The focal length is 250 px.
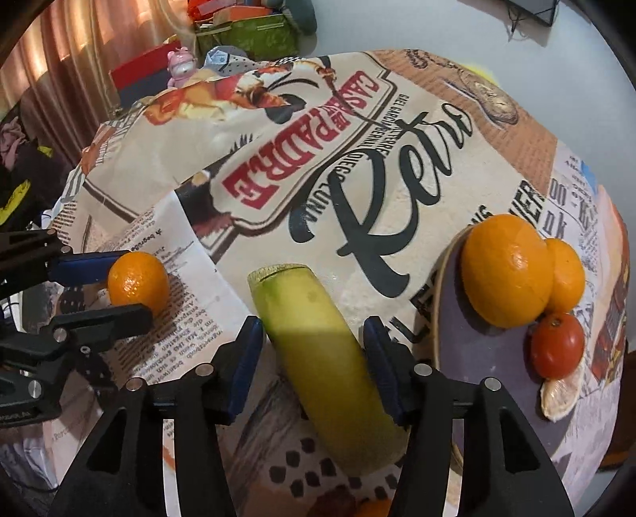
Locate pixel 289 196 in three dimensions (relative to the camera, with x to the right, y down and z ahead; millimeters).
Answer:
(-15, -47, 169)

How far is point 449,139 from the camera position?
0.676 ft

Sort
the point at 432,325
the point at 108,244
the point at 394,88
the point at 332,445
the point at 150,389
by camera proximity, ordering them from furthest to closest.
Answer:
the point at 394,88 > the point at 108,244 > the point at 432,325 > the point at 332,445 > the point at 150,389

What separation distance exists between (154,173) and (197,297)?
0.134 metres

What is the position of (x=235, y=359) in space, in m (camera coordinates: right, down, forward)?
(-0.028, 0.035, 0.083)

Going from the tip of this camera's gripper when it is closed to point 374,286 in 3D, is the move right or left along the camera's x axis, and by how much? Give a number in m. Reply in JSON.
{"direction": "right", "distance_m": 0.036}

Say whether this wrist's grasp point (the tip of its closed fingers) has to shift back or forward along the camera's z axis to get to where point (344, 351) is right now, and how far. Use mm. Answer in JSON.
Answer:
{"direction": "back", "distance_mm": 31}

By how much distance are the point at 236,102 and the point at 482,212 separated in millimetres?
247

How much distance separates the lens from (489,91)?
0.257m

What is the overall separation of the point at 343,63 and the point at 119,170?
284mm

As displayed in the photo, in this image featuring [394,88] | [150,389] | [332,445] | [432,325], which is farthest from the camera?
[394,88]

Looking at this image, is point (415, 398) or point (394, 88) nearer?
point (415, 398)

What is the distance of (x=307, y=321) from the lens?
0.342 ft

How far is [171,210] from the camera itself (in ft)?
0.456

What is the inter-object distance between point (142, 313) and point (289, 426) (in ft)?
0.296

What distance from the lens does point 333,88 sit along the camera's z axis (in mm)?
231

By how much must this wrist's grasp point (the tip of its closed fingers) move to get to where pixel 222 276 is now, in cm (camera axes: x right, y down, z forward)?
(-5.5, -2.9, 1.5)

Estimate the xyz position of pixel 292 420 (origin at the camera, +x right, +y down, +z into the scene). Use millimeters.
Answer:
(-9, 79, 106)

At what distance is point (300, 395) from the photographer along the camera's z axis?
101mm

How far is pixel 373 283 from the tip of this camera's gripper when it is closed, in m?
0.045

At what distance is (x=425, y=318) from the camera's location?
0.133 meters

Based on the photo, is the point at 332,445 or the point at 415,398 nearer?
the point at 415,398

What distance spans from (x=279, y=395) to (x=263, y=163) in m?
0.160

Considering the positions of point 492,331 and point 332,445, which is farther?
point 492,331

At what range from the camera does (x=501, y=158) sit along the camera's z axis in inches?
8.51

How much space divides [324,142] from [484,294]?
0.181 m

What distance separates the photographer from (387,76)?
0.257 m
